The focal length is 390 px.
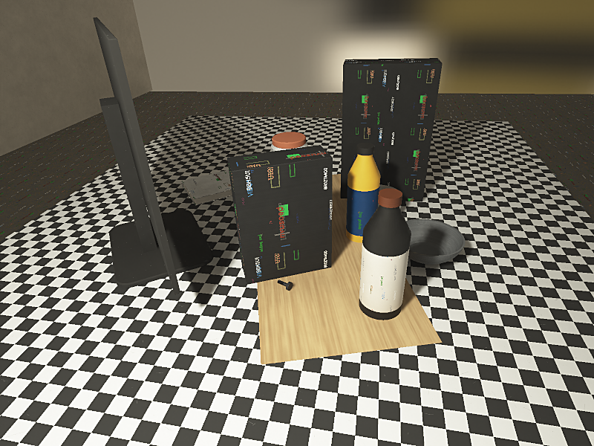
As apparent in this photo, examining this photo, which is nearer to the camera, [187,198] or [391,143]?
[391,143]

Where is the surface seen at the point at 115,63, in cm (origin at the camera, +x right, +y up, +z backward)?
(-17.6, 15.4, -37.9)

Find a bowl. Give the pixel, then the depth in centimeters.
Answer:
(433, 241), 72.9 centimeters

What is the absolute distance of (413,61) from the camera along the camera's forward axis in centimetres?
75.4

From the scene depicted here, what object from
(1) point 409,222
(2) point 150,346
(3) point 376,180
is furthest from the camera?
(1) point 409,222

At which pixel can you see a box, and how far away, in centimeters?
(283, 211), 60.3 centimeters

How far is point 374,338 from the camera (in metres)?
0.544

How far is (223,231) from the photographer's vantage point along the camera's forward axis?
31.59 inches

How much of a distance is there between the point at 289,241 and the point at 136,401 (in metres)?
0.305

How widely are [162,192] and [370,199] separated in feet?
1.769

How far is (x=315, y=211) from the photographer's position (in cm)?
61.9

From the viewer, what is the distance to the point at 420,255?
645 mm

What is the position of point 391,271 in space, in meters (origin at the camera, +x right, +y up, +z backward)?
(0.127, -0.065, -0.528)

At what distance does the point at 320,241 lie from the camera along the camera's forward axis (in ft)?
2.135

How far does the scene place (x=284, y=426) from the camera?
0.441 m

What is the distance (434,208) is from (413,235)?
0.482ft

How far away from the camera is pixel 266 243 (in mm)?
623

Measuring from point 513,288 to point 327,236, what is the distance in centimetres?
30.4

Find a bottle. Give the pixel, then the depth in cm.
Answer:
(361, 192), 69.3 cm

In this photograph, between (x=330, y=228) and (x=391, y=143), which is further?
(x=391, y=143)
